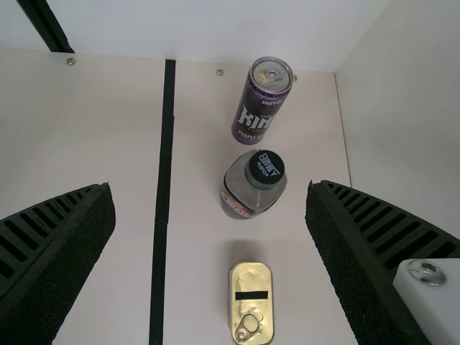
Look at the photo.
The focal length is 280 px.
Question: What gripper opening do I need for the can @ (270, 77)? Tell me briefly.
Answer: Somewhere near 2.1 inches.

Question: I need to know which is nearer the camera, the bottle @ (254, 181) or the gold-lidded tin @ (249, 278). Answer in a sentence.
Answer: The bottle is closest.

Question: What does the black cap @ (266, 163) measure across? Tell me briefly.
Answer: Just about 1.4 inches.

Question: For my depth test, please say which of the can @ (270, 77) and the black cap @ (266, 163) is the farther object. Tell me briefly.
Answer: Looks like the can.

